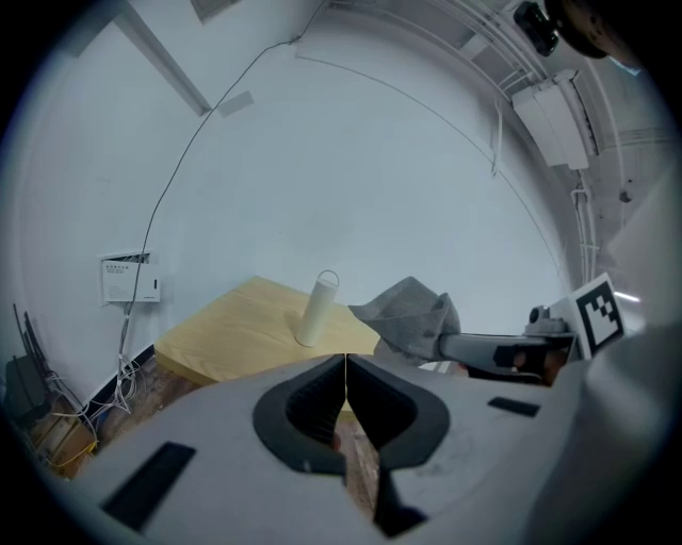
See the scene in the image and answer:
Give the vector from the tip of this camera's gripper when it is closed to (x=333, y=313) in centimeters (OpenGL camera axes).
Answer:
(-4.7, -12.4, -57.0)

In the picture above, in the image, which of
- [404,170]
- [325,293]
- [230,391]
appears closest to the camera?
[230,391]

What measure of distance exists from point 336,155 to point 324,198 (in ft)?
0.769

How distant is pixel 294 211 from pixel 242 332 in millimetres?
583

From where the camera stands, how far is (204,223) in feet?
2.143

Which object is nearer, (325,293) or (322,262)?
(325,293)

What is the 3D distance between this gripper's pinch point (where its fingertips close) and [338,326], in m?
0.496

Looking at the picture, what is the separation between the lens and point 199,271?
0.693m

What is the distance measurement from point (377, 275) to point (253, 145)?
3.091 feet

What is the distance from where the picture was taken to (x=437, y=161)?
30.50 inches

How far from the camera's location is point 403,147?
73.3 cm

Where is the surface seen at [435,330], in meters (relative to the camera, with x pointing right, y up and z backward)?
(0.099, -0.062, -0.152)

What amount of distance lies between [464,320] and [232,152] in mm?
1826

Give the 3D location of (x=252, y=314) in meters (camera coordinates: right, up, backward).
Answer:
(-0.263, -0.123, -0.426)

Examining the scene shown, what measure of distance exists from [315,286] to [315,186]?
22.02 inches

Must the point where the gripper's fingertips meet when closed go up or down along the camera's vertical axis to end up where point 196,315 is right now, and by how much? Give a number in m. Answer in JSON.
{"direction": "down", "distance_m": 0.051}

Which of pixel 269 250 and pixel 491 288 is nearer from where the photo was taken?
pixel 269 250

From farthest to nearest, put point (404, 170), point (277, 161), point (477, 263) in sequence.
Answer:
point (477, 263) > point (404, 170) > point (277, 161)

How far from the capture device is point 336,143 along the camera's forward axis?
68.4 cm

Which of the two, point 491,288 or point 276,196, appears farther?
point 491,288

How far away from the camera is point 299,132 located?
2.118 ft

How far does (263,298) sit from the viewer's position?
555mm

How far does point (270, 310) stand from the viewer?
0.494 meters

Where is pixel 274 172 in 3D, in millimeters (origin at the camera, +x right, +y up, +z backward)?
(-327, 483, -670)

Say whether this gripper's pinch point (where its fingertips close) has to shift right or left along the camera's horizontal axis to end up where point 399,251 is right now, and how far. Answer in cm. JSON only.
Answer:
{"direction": "right", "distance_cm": 30.1}

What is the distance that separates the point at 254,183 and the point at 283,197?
0.170 meters

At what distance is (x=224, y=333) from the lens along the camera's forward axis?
0.993 ft
